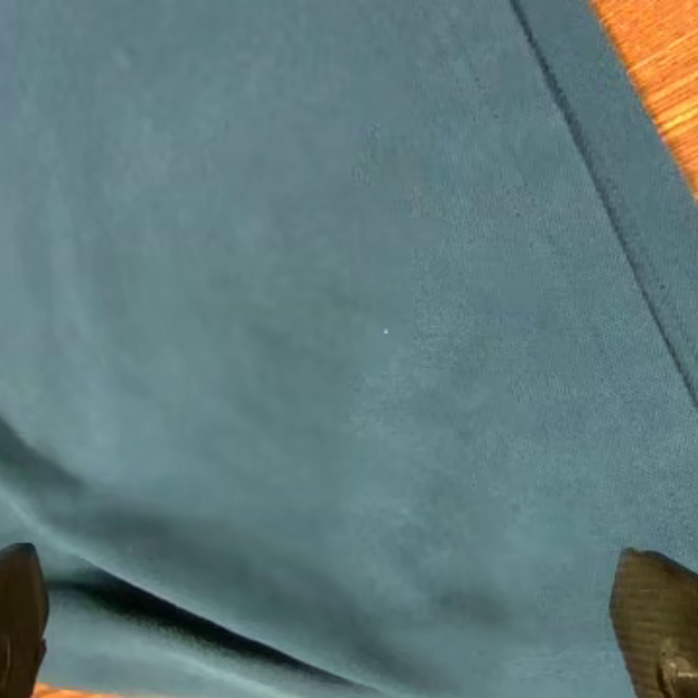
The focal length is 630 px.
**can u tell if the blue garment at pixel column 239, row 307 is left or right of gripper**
Should be left.

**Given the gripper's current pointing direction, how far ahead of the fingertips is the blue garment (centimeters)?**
Close to 15.5 cm.

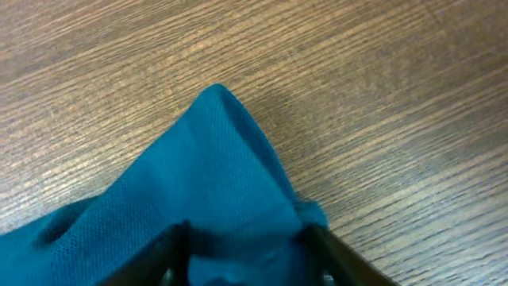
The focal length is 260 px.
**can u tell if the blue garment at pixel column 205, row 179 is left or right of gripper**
Should be left.

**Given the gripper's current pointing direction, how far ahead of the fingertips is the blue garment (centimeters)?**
Close to 1.2 cm.

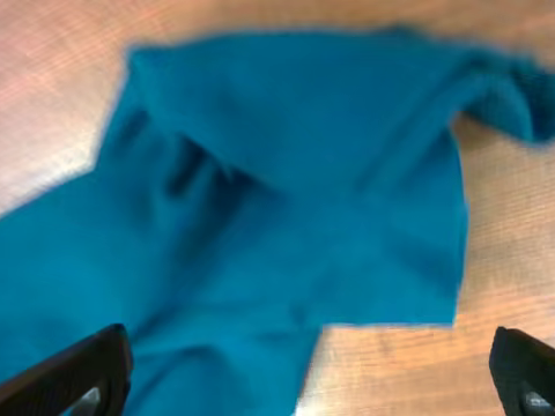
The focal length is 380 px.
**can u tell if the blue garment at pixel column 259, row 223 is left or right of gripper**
Should be left.

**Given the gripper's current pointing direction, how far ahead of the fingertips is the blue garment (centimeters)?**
Close to 9.9 cm.

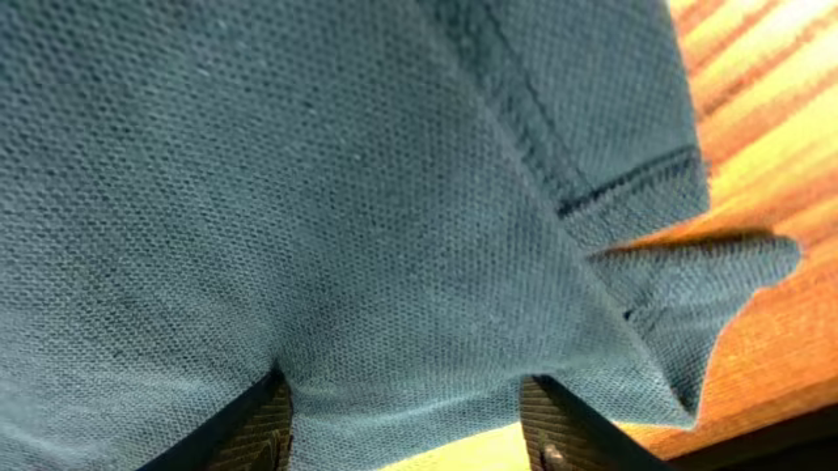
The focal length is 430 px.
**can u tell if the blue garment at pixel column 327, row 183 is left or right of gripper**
Should be left.

